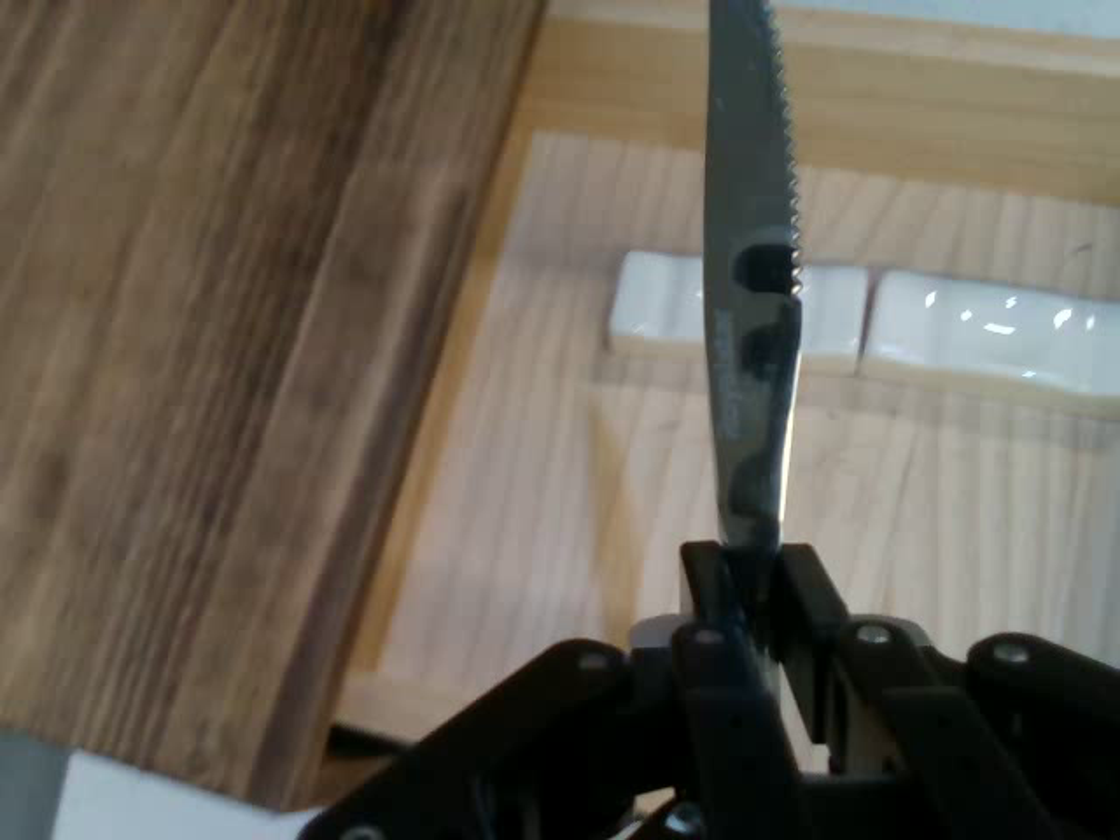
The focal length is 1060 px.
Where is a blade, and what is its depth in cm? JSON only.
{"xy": [753, 307], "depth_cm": 15.4}
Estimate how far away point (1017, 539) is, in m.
0.422
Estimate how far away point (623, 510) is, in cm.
45.4
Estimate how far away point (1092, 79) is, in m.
0.375
